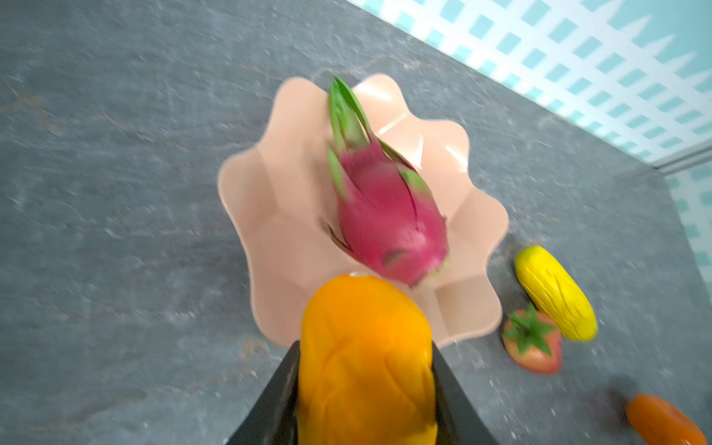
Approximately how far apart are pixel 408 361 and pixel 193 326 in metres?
0.187

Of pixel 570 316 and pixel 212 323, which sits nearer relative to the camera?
pixel 212 323

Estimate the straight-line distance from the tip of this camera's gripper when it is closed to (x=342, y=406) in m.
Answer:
0.027

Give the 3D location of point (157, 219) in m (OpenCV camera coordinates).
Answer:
(-0.167, 0.004, 0.205)

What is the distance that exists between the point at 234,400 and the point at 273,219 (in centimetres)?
13.0

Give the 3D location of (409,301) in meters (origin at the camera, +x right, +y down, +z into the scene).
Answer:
(0.018, 0.030, 0.092)

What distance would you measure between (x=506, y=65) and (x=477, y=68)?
0.166ft

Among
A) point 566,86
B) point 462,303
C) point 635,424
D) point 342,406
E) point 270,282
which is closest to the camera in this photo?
point 342,406

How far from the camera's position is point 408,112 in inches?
10.58

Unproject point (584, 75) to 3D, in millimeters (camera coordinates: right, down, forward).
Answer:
(420, -245, 465)

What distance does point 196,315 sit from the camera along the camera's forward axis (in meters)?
0.194

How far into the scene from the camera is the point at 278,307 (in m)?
0.164

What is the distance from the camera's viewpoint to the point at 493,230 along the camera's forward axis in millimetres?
250

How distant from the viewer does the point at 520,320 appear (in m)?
0.259

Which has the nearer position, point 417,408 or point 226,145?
point 417,408

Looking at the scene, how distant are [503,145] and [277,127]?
0.359 m

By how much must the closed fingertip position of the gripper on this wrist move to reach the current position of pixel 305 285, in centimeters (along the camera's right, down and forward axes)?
(-4.3, 0.3, 10.9)

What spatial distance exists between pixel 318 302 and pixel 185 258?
0.168 meters

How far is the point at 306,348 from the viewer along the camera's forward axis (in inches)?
3.20

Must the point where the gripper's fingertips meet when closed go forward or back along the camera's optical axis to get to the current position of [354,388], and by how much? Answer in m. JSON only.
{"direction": "back", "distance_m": 0.025}

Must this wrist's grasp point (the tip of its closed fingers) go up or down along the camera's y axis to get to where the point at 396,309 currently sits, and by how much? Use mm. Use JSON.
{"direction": "up", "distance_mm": 21}

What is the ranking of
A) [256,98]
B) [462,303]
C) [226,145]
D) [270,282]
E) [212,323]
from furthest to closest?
[256,98] > [226,145] > [462,303] > [212,323] > [270,282]

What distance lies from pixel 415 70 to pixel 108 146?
14.79 inches

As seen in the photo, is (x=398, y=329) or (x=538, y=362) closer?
(x=398, y=329)

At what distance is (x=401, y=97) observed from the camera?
0.856ft

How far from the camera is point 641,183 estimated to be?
0.529 m

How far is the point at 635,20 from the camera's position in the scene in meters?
0.383
